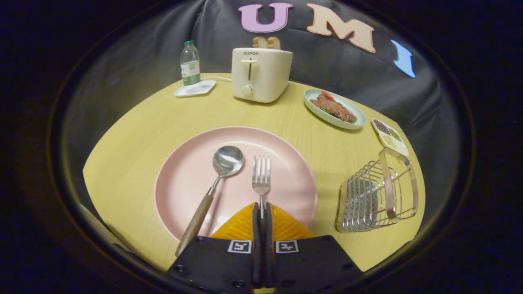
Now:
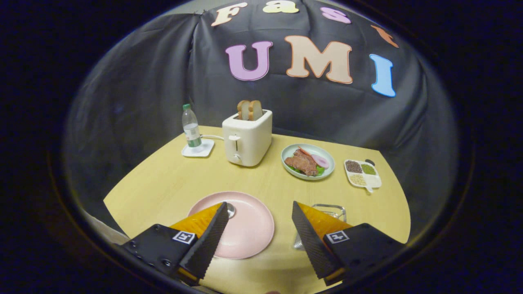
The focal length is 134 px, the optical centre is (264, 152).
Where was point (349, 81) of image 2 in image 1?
[373, 50]
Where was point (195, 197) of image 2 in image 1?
[181, 139]
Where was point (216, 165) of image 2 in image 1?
[217, 102]
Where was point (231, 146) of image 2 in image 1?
[242, 73]
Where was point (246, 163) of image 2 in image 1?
[260, 97]
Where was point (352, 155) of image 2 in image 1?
[377, 117]
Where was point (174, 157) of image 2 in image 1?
[164, 100]
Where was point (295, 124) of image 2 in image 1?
[312, 77]
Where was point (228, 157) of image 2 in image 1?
[235, 90]
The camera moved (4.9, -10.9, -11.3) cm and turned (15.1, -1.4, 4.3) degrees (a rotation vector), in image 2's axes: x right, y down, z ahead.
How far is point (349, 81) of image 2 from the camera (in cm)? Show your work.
Same point in image 1: (373, 50)
Lens distortion: too large to triangulate
Depth by eye ≈ 47.9 cm
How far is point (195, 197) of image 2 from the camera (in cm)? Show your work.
Same point in image 1: (181, 139)
Lens distortion: too large to triangulate
Depth by eye ≈ 34.0 cm
